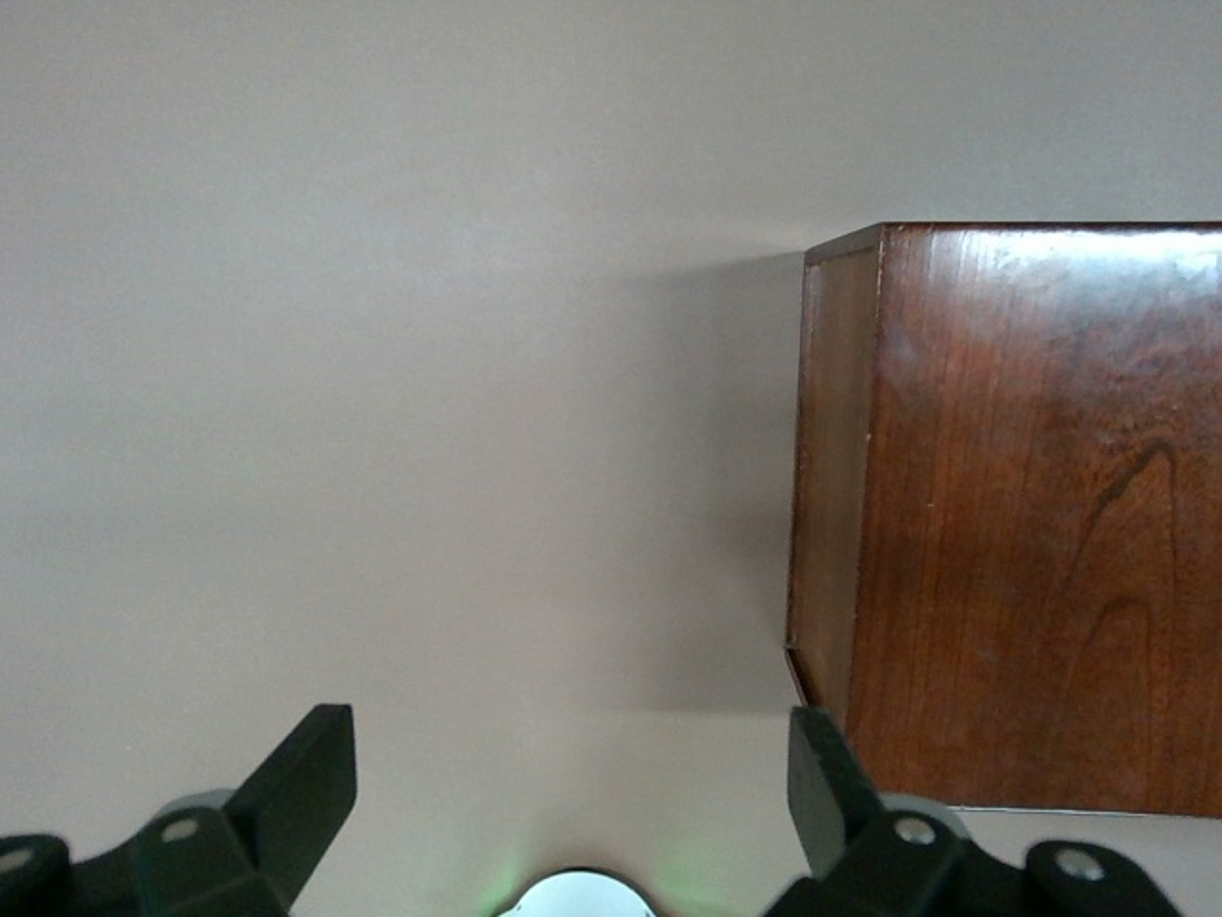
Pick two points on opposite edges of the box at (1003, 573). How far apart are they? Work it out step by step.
True size ≈ 34.0 cm
Endpoints: (1003, 224), (1003, 805)
Size in pixels = 805 − 224 = 581 px
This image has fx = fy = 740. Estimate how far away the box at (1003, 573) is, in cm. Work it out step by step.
Depth = focal length × true size ÷ size in pixels = 740 × 34.0 ÷ 581 = 43.3 cm
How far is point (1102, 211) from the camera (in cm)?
56.9
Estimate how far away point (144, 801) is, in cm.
73.0
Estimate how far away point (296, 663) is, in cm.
69.0
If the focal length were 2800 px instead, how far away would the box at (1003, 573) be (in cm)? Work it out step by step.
Depth = focal length × true size ÷ size in pixels = 2800 × 34.0 ÷ 581 = 163.9 cm
